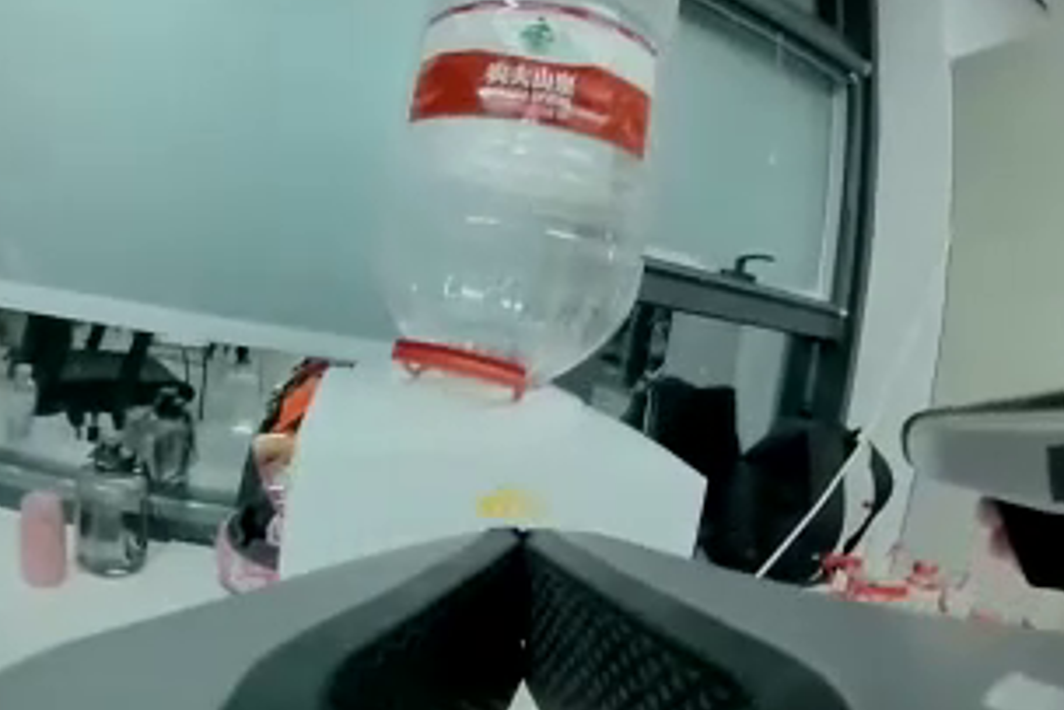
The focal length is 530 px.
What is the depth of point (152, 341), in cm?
95.9
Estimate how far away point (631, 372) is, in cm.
126.6
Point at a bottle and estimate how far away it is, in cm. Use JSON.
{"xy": [523, 190], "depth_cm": 37.9}
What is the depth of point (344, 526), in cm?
30.1
